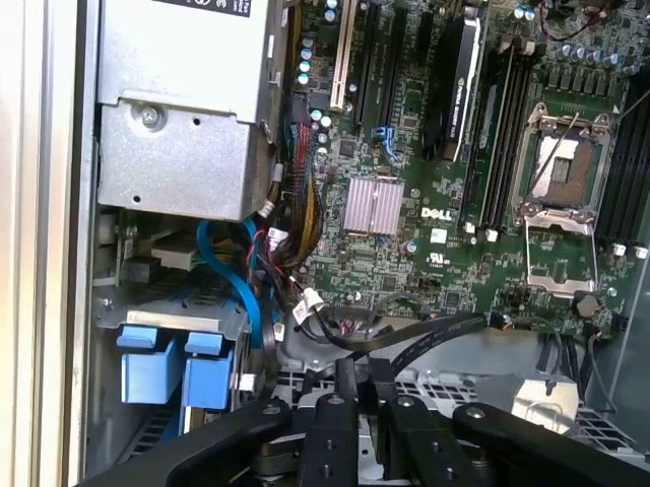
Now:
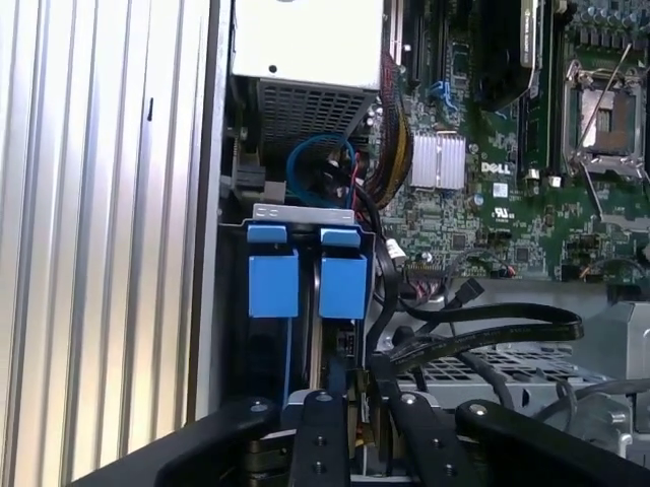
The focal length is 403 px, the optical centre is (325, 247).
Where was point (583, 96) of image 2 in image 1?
[542, 144]
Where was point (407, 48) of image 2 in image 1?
[353, 88]
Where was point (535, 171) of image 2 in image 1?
[471, 226]
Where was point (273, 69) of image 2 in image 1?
[137, 199]
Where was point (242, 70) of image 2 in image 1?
[107, 201]
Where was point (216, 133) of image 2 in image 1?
[81, 262]
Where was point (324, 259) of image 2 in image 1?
[189, 360]
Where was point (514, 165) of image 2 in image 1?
[456, 212]
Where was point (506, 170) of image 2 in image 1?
[447, 217]
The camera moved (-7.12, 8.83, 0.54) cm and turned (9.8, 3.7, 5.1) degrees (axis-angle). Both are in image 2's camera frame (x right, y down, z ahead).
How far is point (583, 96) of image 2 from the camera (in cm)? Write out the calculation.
Same point in image 1: (542, 144)
Lens distortion: small
Without the rotation = (542, 144) rotated by (-9.8, -3.7, -5.1) degrees = (497, 201)
Disparity in y = 201 - 96 = 105 px
Pixels from centre = 201 - 247 = -46 px
Depth = (focal length * move down - pixels from centre * move ahead) / disparity = (403 * 8.83 - (-46) * 0.54) / 105 = (3558.49 - (-24.84)) / 105 = 3583.33 / 105 = 34.1 cm
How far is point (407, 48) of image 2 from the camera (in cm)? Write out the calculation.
Same point in image 1: (353, 88)
Lens distortion: small
Without the rotation = (353, 88) rotated by (-9.8, -3.7, -5.1) degrees = (316, 163)
Disparity in y = 163 - 48 = 115 px
Pixels from centre = 163 - 247 = -84 px
Depth = (focal length * move down - pixels from centre * move ahead) / disparity = (403 * 8.83 - (-84) * 0.54) / 115 = (3558.49 - (-45.36)) / 115 = 3603.85 / 115 = 31.3 cm
